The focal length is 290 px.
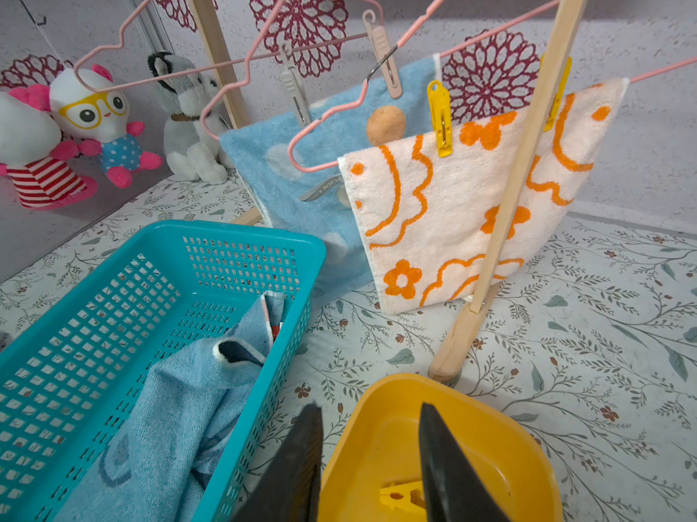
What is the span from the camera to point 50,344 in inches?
12.62

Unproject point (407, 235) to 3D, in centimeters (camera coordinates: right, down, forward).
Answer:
(6.1, -2.4, 29.1)

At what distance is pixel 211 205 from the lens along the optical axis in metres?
0.63

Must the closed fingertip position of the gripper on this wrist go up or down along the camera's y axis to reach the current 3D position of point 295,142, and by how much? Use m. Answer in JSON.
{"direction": "up", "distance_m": 0.156}

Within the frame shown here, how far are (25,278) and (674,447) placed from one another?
0.91 meters

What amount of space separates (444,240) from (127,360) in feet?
1.33

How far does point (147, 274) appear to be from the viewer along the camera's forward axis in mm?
405

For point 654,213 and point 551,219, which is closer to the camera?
point 551,219

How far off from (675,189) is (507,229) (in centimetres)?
41.6

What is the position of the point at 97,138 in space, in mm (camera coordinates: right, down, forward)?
(-494, -228, 613)

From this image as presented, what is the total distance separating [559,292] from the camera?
388 mm

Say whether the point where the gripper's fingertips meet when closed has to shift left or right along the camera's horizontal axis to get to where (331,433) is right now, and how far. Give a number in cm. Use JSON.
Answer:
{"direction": "left", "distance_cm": 2.4}

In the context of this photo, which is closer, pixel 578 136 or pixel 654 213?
pixel 578 136

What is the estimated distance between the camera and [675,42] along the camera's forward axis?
0.35 m

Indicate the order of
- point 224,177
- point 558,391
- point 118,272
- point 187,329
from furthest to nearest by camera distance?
point 224,177 → point 187,329 → point 118,272 → point 558,391

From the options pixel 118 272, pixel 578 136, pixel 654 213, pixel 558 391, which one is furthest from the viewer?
pixel 654 213

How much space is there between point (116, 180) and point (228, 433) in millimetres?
619

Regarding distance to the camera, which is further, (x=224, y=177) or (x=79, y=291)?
(x=224, y=177)

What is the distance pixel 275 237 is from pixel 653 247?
0.57m

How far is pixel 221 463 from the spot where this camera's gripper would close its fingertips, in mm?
169

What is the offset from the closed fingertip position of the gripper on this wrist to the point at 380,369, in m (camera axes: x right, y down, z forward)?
(0.032, 0.072, 0.254)

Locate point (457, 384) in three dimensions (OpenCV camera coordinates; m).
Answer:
(0.125, 0.130, 0.326)

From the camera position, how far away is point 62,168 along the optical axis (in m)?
0.57

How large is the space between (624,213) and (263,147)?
0.62 meters

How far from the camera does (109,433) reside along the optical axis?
0.34 meters

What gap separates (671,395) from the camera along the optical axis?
288mm

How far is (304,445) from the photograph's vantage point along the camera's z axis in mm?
76
